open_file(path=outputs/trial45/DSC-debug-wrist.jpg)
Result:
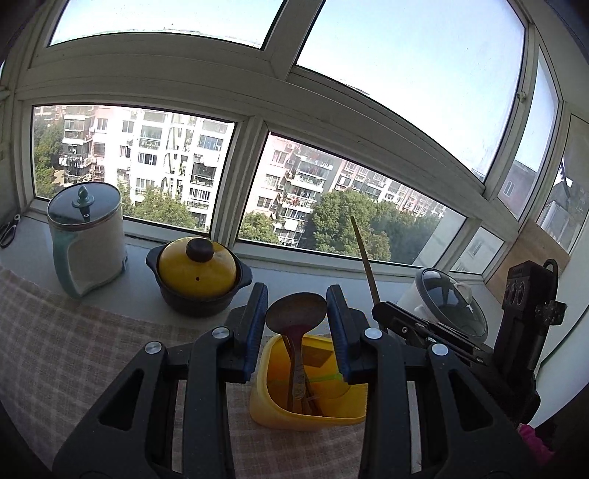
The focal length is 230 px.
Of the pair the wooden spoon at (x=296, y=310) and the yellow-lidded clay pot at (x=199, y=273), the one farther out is the yellow-lidded clay pot.
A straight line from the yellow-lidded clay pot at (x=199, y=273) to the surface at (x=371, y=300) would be 477 millimetres long.
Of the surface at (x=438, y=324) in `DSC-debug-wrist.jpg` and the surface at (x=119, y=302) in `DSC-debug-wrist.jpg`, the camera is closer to the surface at (x=438, y=324) in `DSC-debug-wrist.jpg`.
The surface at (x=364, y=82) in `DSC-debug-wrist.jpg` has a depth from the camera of 419 millimetres.
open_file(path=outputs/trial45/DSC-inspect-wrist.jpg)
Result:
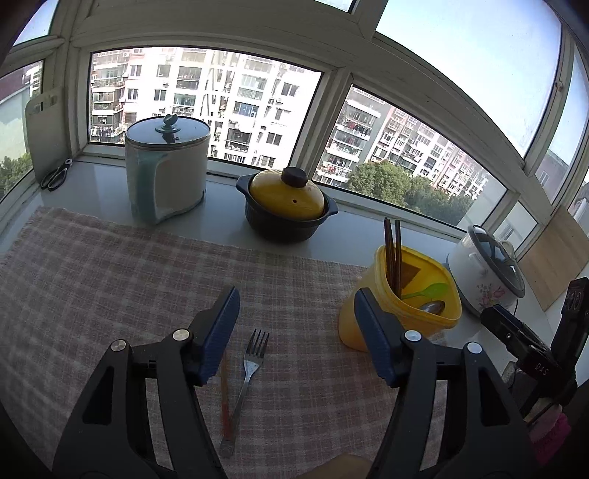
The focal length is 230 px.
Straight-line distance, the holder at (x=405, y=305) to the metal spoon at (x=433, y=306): 114 millimetres.
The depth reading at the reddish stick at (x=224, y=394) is 207 millimetres.
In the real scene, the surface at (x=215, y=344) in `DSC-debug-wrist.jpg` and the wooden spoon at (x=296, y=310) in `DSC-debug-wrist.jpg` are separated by 55 millimetres, point to point.
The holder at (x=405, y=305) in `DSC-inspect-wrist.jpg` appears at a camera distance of 212 millimetres.
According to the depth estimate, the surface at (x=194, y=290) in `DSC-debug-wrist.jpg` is 327 millimetres from the camera.
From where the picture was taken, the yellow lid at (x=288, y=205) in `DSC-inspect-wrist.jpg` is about 376 millimetres away.
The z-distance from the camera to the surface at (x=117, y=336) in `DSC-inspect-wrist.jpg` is 202 millimetres.
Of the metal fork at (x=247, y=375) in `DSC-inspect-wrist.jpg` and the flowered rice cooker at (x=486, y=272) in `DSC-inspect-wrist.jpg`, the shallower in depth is the metal fork.
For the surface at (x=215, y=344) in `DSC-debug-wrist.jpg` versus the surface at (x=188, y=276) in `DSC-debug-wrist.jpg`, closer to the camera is the surface at (x=215, y=344) in `DSC-debug-wrist.jpg`.
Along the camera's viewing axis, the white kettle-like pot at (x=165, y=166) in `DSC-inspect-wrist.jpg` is 299 millimetres out.
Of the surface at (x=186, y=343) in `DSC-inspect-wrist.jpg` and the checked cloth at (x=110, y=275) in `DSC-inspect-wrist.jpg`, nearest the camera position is the surface at (x=186, y=343) in `DSC-inspect-wrist.jpg`.
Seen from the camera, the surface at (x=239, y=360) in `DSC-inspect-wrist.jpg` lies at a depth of 249 millimetres.
